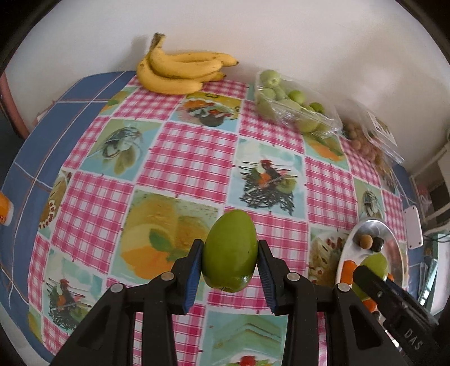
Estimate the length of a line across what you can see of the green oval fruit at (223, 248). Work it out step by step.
Actual size: about 3.4 cm
Edge pixels: (204, 246), (257, 254)
Size in the image = sqrt((257 - 204)^2 + (254 - 246)^2) = 54 px
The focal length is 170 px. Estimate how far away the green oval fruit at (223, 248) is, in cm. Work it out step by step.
Depth = focal length * actual size / size in the image = 170 * 3.4 / 54 = 10.7 cm
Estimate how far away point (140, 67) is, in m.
0.26
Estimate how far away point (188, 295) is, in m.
0.07
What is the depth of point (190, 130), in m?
0.26
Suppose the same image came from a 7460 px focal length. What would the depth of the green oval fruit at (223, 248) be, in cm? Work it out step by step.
Depth = focal length * actual size / size in the image = 7460 * 3.4 / 54 = 469.7 cm
